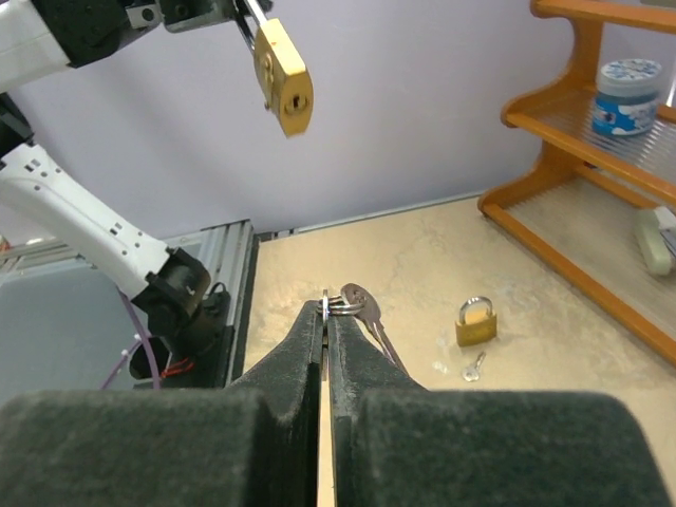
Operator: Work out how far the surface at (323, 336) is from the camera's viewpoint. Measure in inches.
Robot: 4.4 inches
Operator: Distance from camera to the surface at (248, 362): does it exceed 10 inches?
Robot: yes
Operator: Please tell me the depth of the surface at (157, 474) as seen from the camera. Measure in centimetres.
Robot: 3.0 centimetres
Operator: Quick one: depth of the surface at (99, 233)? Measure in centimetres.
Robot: 50.3 centimetres
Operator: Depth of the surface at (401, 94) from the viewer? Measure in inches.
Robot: 28.7 inches
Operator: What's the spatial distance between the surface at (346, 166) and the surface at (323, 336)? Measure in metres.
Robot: 0.713 metres
